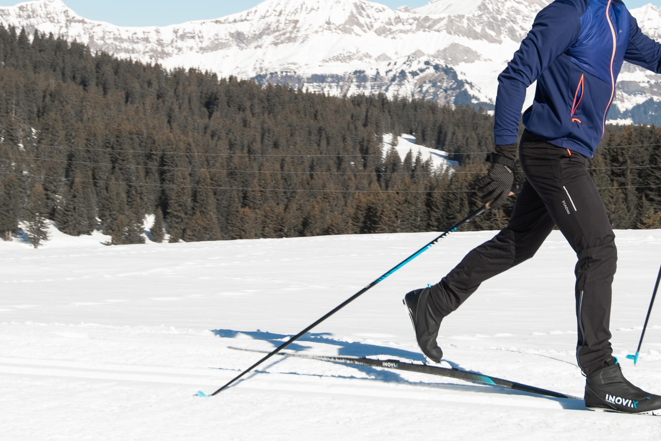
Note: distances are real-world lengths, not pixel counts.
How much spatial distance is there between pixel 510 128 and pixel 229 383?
1911mm

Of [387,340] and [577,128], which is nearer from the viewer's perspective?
[577,128]

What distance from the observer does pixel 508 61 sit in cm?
441

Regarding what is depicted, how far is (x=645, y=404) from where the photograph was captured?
15.5 feet

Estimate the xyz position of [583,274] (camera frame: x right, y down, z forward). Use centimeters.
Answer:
(129, 27, 501)

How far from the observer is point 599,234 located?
498 cm

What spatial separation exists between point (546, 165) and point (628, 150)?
75180 millimetres

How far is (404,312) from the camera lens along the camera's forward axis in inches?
391

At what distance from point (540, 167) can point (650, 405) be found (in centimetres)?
125

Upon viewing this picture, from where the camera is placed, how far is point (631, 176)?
73734mm

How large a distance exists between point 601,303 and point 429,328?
124cm

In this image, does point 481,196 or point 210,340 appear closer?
point 481,196

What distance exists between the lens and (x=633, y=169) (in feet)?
244

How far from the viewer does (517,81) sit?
4.82m

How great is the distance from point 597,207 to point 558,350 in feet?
7.38

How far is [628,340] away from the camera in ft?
26.5

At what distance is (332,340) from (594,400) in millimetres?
2879

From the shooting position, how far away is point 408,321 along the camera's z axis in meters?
9.07

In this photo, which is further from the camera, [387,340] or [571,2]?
[387,340]

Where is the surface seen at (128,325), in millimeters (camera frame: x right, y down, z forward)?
(-1728, 883, 8469)

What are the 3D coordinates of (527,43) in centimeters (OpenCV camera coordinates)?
(98, -88, 475)
